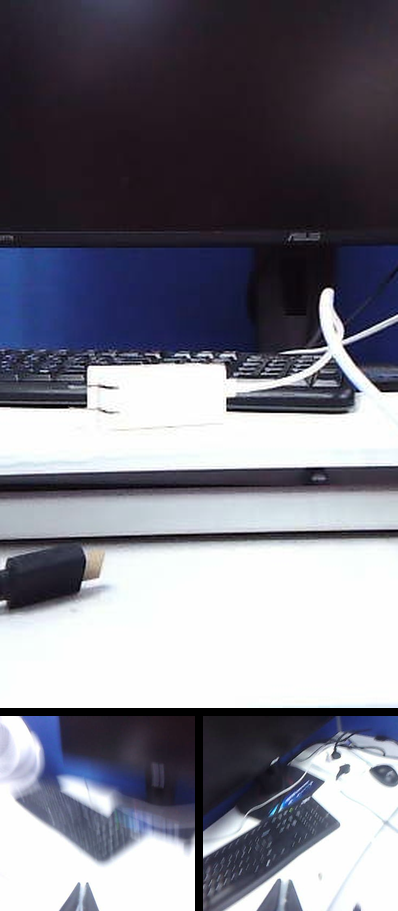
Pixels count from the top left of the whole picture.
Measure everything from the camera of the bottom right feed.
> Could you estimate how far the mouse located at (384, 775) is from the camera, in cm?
72.9 centimeters
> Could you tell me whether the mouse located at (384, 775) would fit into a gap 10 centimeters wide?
Yep
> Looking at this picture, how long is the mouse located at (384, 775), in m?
0.085 meters
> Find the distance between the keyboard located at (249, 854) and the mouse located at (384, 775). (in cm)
44.0 centimeters
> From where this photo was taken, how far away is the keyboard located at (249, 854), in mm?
606 millimeters
